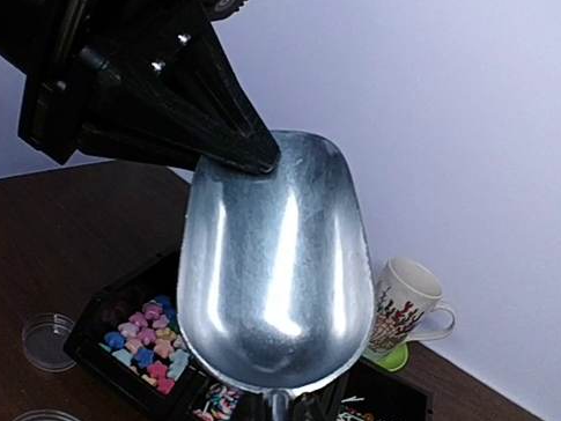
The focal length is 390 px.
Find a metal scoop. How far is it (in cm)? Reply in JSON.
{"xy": [275, 305], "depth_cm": 12.6}
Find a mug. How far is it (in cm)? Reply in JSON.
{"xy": [407, 290], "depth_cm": 47.4}
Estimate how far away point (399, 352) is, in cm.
54.8
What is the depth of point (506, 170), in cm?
54.2
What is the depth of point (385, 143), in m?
0.630
